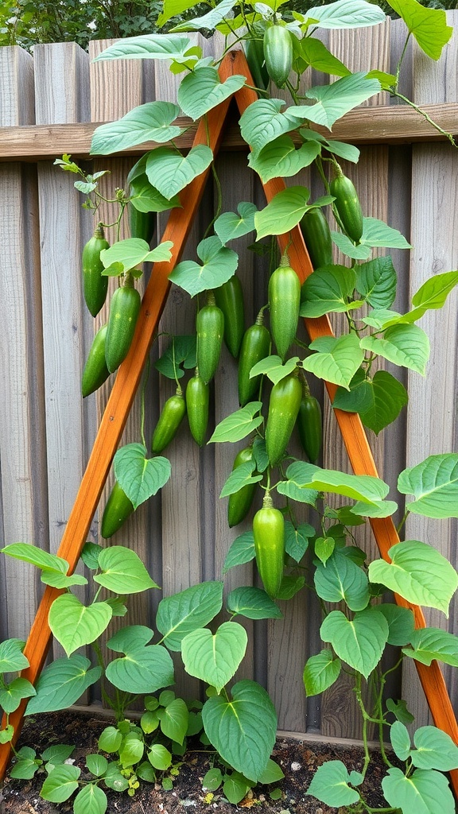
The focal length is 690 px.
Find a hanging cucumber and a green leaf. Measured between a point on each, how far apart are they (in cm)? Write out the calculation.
Hanging cucumber: at (122, 323), depth ≈ 136.9 cm
Green leaf: at (242, 726), depth ≈ 128.4 cm
Gap across the image ≈ 80.4 cm
Depth gap = 136.9 - 128.4 = 8.5 cm
Distance = sqrt(gap across the image^2 + depth gap^2) = sqrt(80.4^2 + 8.5^2) = 80.8 cm
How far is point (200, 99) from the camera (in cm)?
127.4
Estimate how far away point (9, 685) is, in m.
1.396
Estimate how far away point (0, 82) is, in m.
1.534
